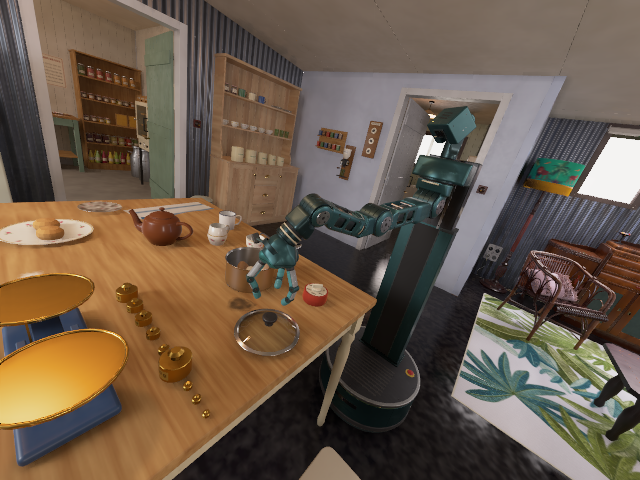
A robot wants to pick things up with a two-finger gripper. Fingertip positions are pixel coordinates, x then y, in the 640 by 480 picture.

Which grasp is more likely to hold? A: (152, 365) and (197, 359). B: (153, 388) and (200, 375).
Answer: A

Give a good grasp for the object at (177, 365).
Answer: [[152, 367], [196, 357]]

